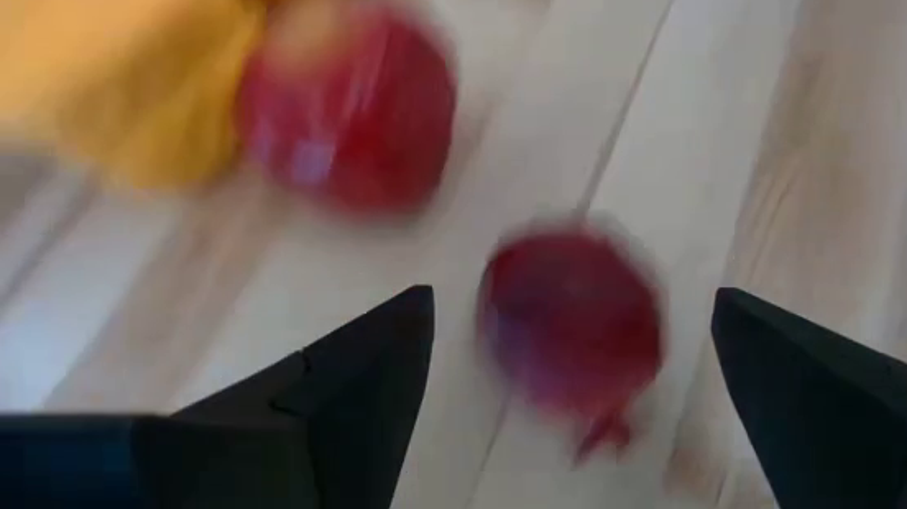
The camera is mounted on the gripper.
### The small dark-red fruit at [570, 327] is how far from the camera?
11.4 cm.

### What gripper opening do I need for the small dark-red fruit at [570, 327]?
4.7 cm.

